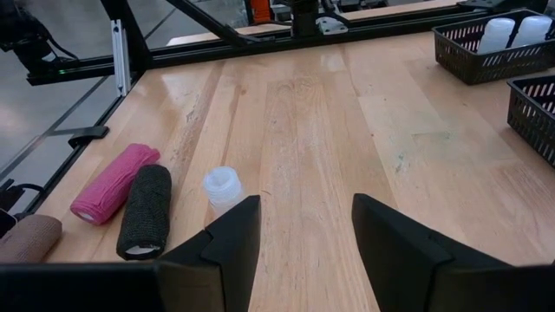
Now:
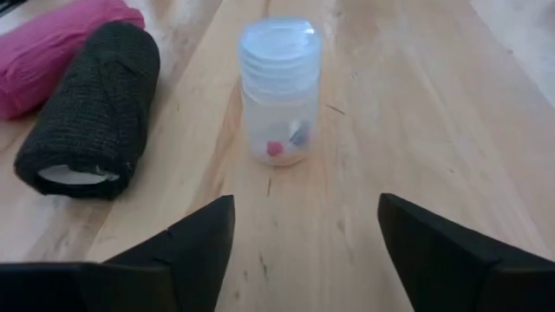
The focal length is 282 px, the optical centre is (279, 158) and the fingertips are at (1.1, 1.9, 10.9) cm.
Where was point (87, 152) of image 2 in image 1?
[146, 238]
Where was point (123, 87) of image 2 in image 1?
[156, 203]
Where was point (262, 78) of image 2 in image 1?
[215, 197]
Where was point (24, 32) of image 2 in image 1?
[105, 177]
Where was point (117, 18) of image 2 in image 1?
[146, 158]
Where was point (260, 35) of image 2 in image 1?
[213, 180]
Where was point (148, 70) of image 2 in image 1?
[166, 189]
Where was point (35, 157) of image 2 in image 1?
[125, 245]
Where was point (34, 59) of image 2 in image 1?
[111, 192]
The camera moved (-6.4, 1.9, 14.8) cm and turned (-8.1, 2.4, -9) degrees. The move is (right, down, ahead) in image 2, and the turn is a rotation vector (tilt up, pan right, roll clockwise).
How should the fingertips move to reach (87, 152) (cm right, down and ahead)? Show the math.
Match in image 1: (146, 238)
Lens distortion: small
Without the rotation = (146, 238) rotated by (8.1, -2.4, 9) degrees = (127, 175)
Shift in x = 127 − 87 = 40 px
Pixels from centre = 127 − 279 = -152 px
Depth = (focal length × move right − pixels from centre × move ahead) ÷ shift = (282 × (-6.4) − (-152) × 14.8) ÷ 40 = (-1804.8 − (-2249.6)) ÷ 40 = 444.8 ÷ 40 = 11.1 cm
Right of the camera = (x − centre x) × depth ÷ focal length = (87 − 279) × 11.1 ÷ 282 = -7.6 cm
Down from the camera = (y − centre y) × depth ÷ focal length = (152 − 158) × 11.1 ÷ 282 = -0.2 cm
From the fingertips = (right, down, depth) − fingertips = (-7.6, -0.2, 11.1) − (1.1, 1.9, 10.9) = (-8.7, -2.1, 0.2) cm
Between the fingers? no
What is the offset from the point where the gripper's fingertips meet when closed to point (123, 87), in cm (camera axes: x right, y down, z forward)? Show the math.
Match in image 1: (156, 203)
Lens distortion: small
Without the rotation = (156, 203) rotated by (8.1, -2.4, 9) degrees = (140, 143)
Shift in y = 143 − 87 = 56 px
Pixels from centre = 143 − 158 = -15 px
Depth = (focal length × move down − pixels from centre × move ahead) ÷ shift = (282 × 1.9 − (-15) × 14.8) ÷ 56 = (535.8 − (-222)) ÷ 56 = 757.8 ÷ 56 = 13.5 cm
Right of the camera = (x − centre x) × depth ÷ focal length = (123 − 279) × 13.5 ÷ 282 = -7.5 cm
Down from the camera = (y − centre y) × depth ÷ focal length = (87 − 158) × 13.5 ÷ 282 = -3.4 cm
From the fingertips = (right, down, depth) − fingertips = (-7.5, -3.4, 13.5) − (1.1, 1.9, 10.9) = (-8.6, -5.3, 2.6) cm
Between the fingers? no
